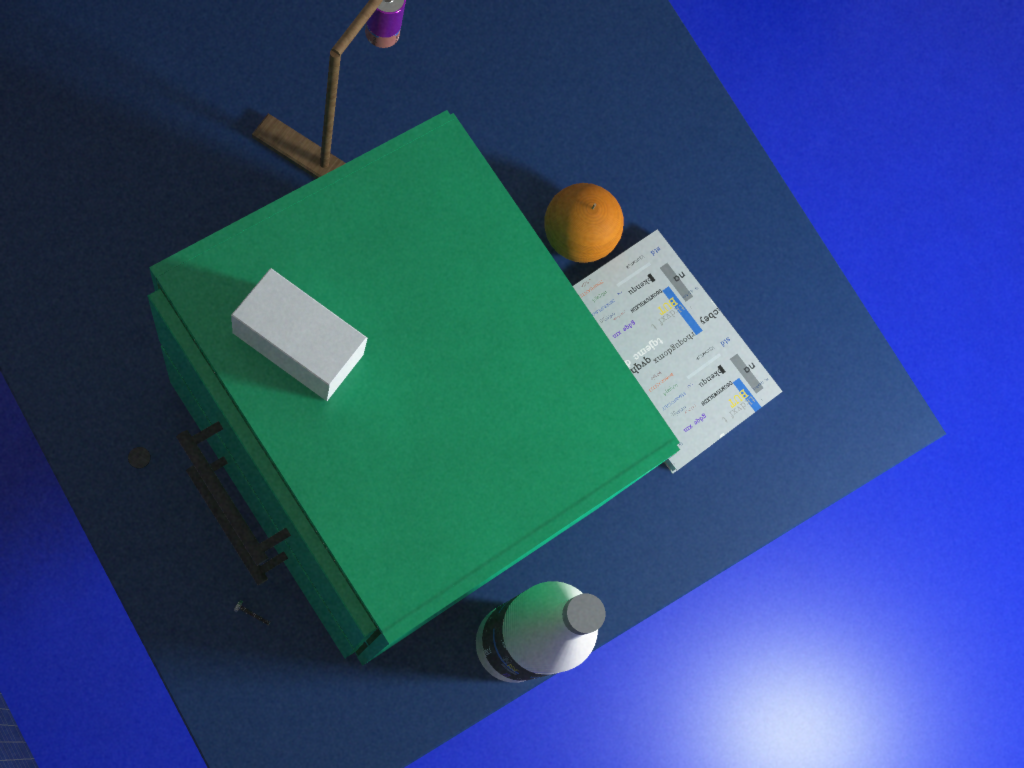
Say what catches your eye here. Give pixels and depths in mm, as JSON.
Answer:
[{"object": "coin", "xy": [139, 457], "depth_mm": 1241}, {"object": "bottle", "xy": [539, 632], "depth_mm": 1044}]

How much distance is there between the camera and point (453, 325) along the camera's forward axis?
1.039 metres

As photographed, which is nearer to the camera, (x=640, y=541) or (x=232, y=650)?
(x=232, y=650)

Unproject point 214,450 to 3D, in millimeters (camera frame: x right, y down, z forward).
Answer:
(-286, 64, 1234)

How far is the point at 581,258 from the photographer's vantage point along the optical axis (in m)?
1.340

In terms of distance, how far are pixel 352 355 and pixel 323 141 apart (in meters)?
0.395

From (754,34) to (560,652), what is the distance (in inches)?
59.39

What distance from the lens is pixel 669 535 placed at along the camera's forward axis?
131.9 centimetres

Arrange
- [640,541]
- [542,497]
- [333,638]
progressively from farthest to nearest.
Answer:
[640,541], [333,638], [542,497]

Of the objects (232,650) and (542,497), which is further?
(232,650)

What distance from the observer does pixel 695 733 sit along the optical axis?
1.900 m

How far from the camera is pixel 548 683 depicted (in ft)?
6.168

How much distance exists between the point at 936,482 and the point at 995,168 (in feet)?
1.945

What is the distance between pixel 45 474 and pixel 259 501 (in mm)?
837

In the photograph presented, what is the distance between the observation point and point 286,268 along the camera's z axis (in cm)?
102.7

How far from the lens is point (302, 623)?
1.229m

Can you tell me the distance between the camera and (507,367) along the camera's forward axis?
1.038 m

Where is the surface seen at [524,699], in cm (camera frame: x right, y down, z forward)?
(1.8, 45.9, 186.8)
